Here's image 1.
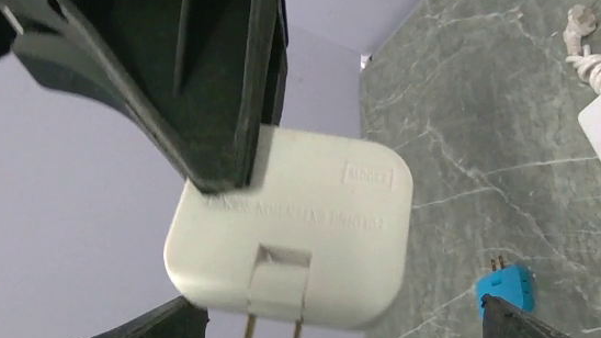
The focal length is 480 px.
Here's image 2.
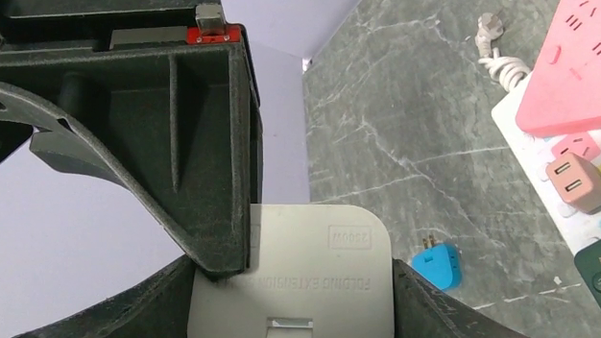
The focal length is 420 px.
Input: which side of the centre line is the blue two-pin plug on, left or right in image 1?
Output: Right
